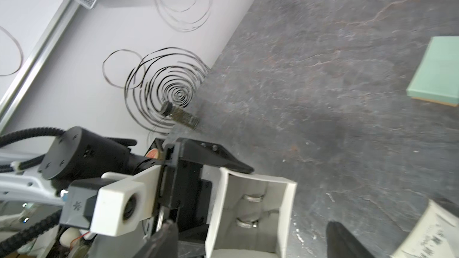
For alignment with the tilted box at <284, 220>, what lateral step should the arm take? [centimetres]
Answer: 2.9 centimetres right.
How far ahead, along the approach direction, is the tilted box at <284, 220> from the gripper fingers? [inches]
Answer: Around 2.7 inches.
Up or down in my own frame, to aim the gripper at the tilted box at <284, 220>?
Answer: Down.
